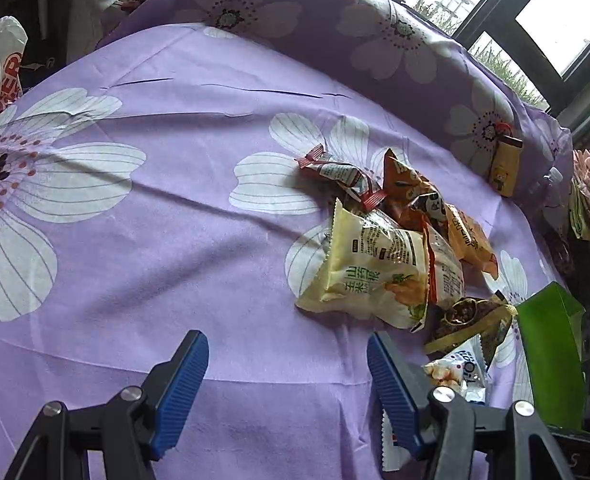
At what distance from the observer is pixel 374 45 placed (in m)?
0.455

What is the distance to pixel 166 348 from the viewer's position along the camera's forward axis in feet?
0.424

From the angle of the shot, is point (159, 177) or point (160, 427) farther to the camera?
point (159, 177)

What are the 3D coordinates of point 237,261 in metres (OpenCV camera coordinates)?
(-0.035, 0.013, 0.178)

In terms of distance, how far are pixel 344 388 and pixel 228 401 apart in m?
0.069

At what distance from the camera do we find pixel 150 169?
0.186 metres

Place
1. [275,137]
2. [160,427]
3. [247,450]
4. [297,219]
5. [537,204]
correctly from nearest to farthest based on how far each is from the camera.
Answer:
[160,427], [247,450], [297,219], [275,137], [537,204]

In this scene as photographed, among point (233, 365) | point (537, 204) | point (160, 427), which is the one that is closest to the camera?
point (160, 427)

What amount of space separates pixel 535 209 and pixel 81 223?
0.848 meters

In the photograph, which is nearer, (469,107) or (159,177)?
(159,177)

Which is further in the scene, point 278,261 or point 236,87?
point 236,87

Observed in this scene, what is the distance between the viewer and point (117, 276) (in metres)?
0.136

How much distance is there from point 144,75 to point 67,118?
0.102m

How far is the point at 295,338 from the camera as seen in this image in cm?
16.4

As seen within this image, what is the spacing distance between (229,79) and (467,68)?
523 millimetres

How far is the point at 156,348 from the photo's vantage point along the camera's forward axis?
12.6 centimetres

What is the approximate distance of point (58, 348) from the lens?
0.100 meters

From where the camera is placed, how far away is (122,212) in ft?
0.521

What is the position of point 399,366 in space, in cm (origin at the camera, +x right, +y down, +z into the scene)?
(3.5, 4.2, 8.8)

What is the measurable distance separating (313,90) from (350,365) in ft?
1.163

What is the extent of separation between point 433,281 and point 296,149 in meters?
0.173

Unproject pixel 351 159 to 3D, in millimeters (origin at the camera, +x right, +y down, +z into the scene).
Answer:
(62, -88, 311)

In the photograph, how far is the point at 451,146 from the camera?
55.0cm
